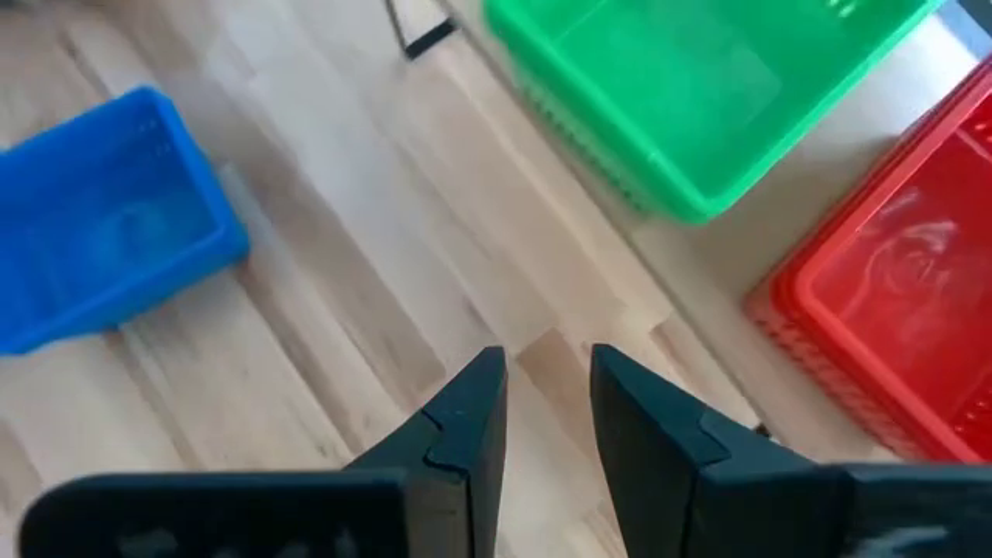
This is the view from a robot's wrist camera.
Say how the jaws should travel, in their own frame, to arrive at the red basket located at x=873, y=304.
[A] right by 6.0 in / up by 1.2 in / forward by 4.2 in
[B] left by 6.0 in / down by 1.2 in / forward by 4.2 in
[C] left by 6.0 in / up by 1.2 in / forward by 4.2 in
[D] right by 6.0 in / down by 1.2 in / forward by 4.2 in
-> D
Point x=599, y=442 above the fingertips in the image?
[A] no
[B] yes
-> A
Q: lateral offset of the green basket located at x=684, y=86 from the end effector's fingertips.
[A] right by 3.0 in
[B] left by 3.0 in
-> A
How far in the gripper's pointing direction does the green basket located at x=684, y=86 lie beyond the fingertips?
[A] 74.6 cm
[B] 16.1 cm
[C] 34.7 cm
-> B
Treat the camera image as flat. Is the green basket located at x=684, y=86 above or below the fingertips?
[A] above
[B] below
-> A
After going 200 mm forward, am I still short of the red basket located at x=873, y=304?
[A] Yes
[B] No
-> B
